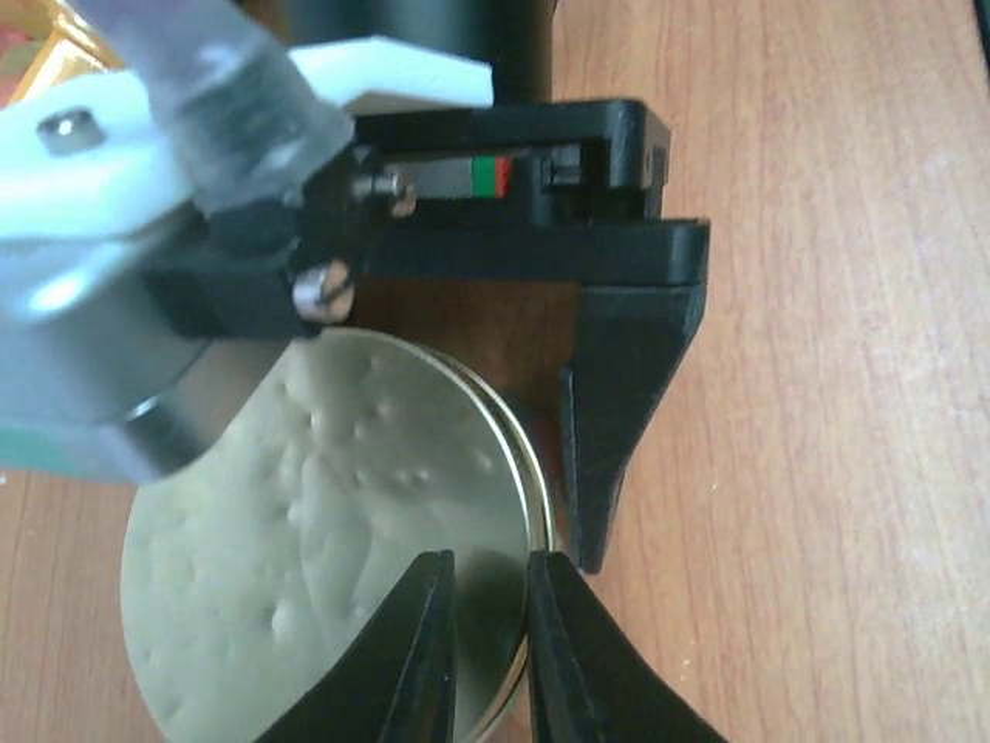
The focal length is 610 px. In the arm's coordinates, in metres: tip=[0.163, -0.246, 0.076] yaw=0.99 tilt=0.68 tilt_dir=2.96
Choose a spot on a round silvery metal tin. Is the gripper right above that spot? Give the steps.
Round silvery metal tin: at (373, 452)
Spot straight below the gripper: (496, 591)
Offset right in the image: about -0.023 m
Offset up in the image: about 0.023 m
Image right, in the arm's axes = (cos(yaw), sin(yaw)) = (cos(0.99), sin(0.99)) = (0.549, 0.836)
Image up, in the arm's axes = (-sin(yaw), cos(yaw)) = (-0.836, 0.549)
Move = offset right * image right + offset up * image up = -0.023 * (0.549, 0.836) + 0.023 * (-0.836, 0.549) = (-0.032, -0.007) m
Target = tip + move = (0.163, -0.246) + (-0.032, -0.007) = (0.131, -0.253) m
Distance to move = sqrt((-0.032)^2 + (-0.007)^2) = 0.033 m
Lined up (within 0.02 m)? 0.033 >= 0.02, so no
